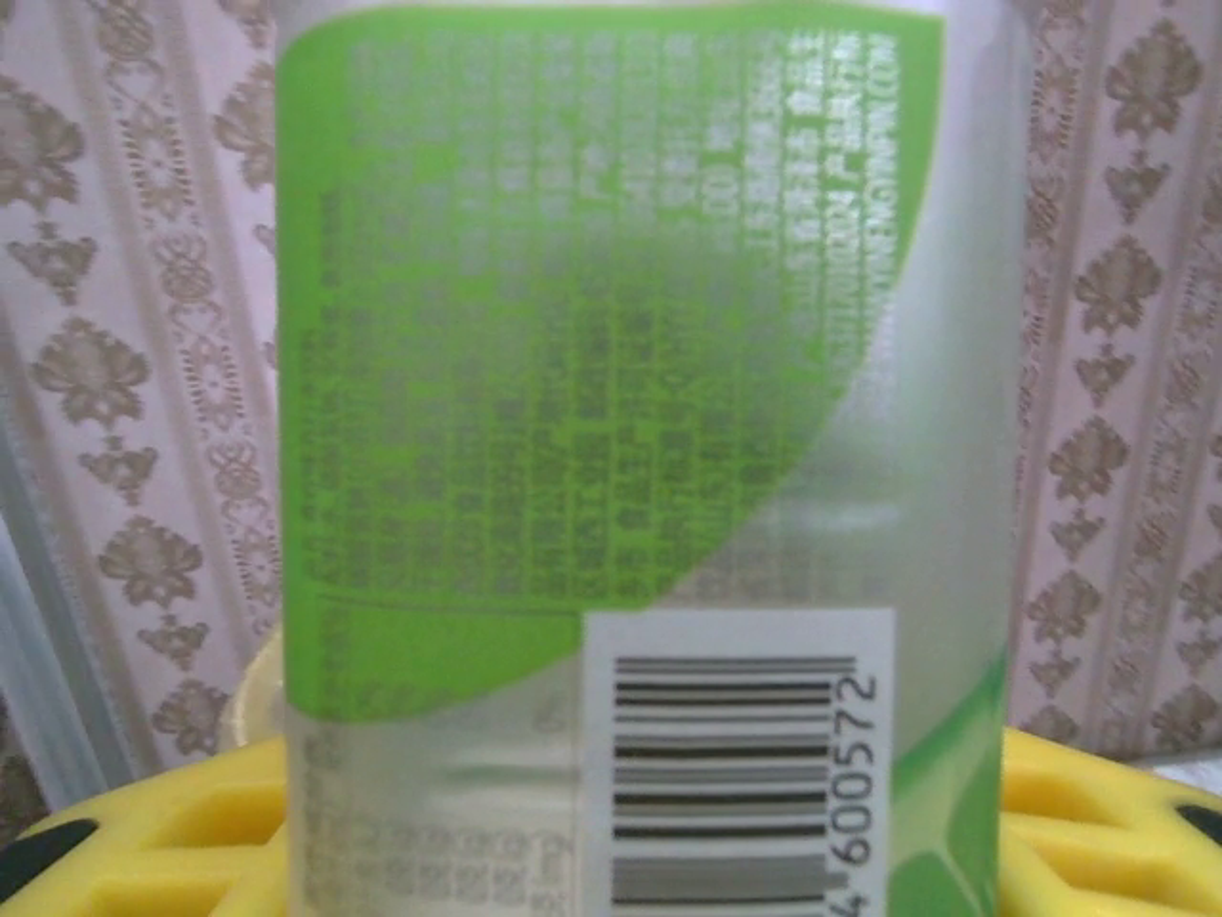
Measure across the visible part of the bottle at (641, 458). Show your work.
Real size ~ 4.9 cm
Edges: (283, 458), (1012, 458)
Apparent size = 1012 - 283 = 729 px
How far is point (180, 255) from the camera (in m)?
0.454
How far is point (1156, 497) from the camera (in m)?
0.604
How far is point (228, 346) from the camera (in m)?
0.476
